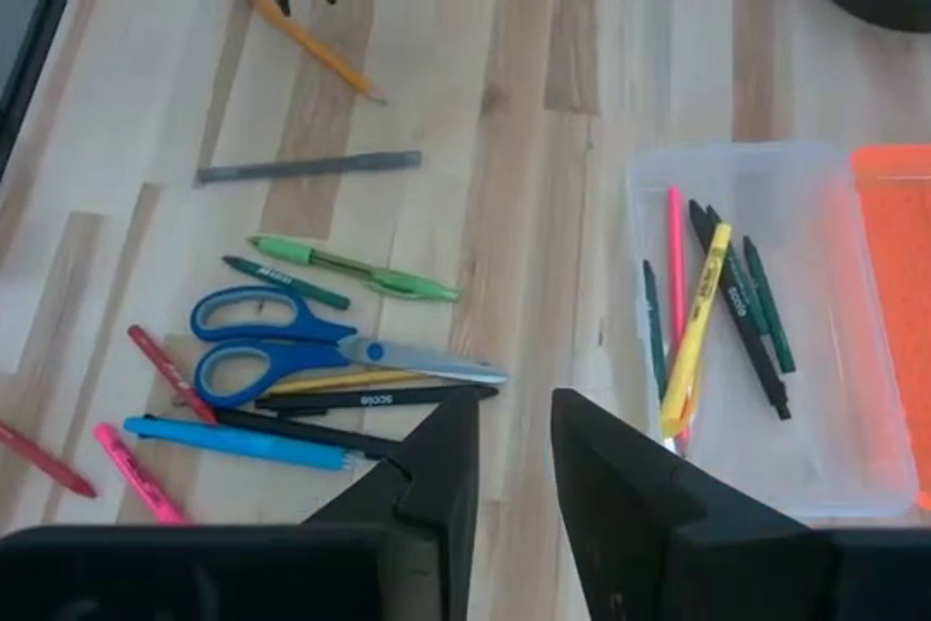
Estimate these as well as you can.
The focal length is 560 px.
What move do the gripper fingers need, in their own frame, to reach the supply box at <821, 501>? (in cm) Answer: 19.5 cm right, then 15.5 cm down, then 16.5 cm forward
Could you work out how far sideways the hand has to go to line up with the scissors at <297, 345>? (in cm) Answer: 11.0 cm left
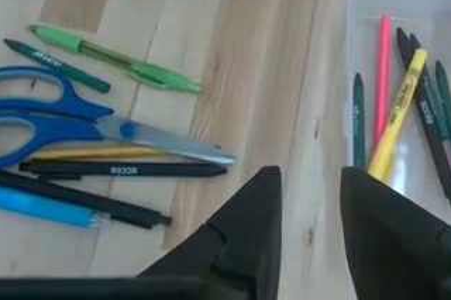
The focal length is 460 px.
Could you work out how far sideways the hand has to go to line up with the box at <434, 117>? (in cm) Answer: 11.6 cm right
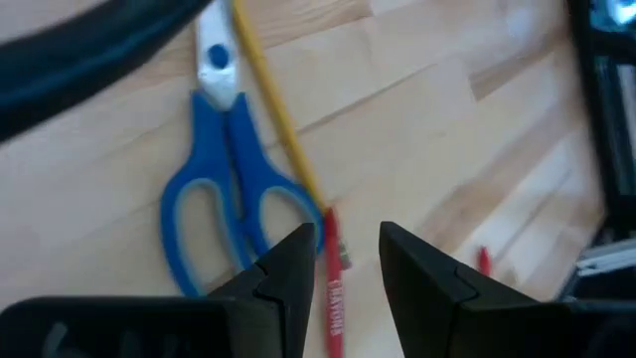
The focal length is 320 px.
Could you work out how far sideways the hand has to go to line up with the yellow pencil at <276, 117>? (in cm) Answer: 3.3 cm left
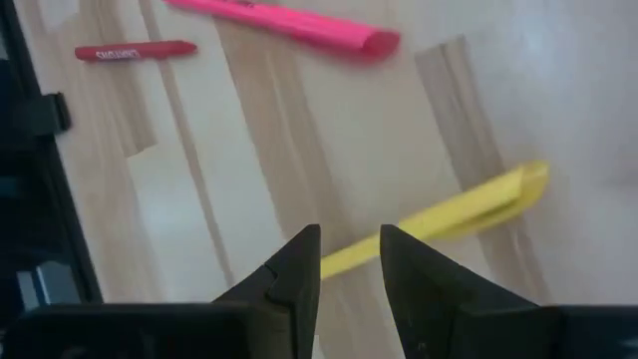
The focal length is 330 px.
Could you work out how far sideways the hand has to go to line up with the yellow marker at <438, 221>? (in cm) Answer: 4.0 cm right
